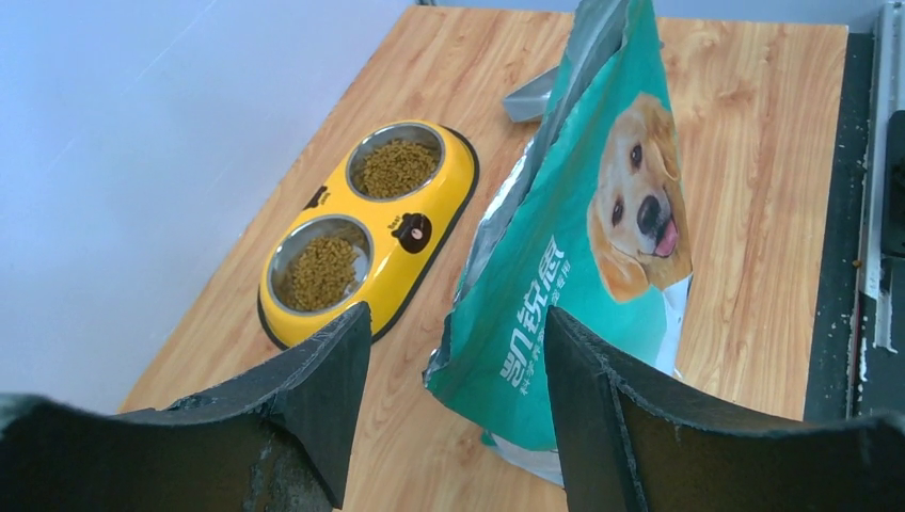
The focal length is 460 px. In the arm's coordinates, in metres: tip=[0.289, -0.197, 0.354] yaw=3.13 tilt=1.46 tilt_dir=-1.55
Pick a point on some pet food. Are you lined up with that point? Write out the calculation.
Pet food: pixel (583, 244)
Where the gripper would land, going straight down: (456, 314)
Gap right in the picture ≈ 0.045 m
Gap up in the picture ≈ 0.056 m
Picture right, in the arm's axes = (cos(yaw), sin(yaw)) = (cos(3.13), sin(3.13)) = (-1.000, 0.012)
Picture up, in the arm's axes = (-sin(yaw), cos(yaw)) = (-0.012, -1.000)
Move = gap right × picture right + gap up × picture up = 0.045 × (-1.000, 0.012) + 0.056 × (-0.012, -1.000) = (-0.046, -0.055) m
Target = tip + move = (0.289, -0.197) + (-0.046, -0.055) = (0.243, -0.252) m
Distance to move = √((-0.046)² + (-0.055)²) = 0.072 m
Lined up (within 0.02 m)? 0.072 ≥ 0.02, so no
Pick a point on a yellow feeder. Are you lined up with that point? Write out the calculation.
Yellow feeder: pixel (397, 228)
Where the gripper would land, going straight down: (456, 314)
Gap right in the picture ≈ -0.152 m
Gap up in the picture ≈ 0.263 m
Picture right, in the arm's axes = (cos(yaw), sin(yaw)) = (cos(3.13), sin(3.13)) = (-1.000, 0.012)
Picture up, in the arm's axes = (-sin(yaw), cos(yaw)) = (-0.012, -1.000)
Move = gap right × picture right + gap up × picture up = -0.152 × (-1.000, 0.012) + 0.263 × (-0.012, -1.000) = (0.149, -0.265) m
Target = tip + move = (0.289, -0.197) + (0.149, -0.265) = (0.438, -0.462) m
Distance to move = √(0.149² + (-0.265)²) = 0.304 m
Lined up (within 0.02 m)? 0.304 ≥ 0.02, so no
